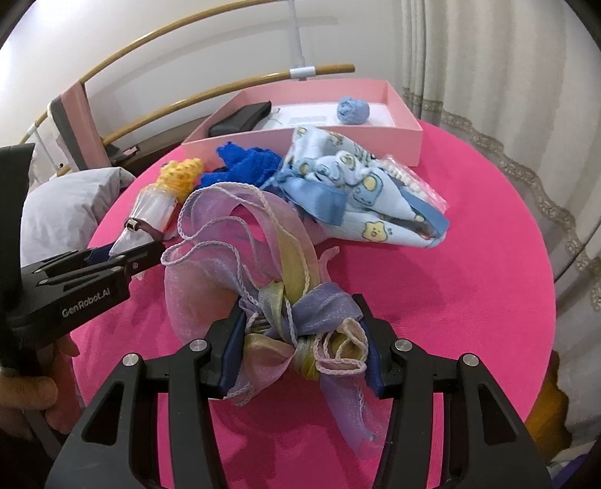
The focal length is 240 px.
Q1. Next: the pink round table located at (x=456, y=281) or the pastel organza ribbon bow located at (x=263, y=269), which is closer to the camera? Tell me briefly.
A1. The pastel organza ribbon bow, by the look of it.

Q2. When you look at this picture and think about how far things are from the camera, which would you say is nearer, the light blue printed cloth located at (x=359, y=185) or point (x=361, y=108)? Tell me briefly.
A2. The light blue printed cloth located at (x=359, y=185) is nearer.

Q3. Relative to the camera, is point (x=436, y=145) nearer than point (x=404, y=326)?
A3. Nope

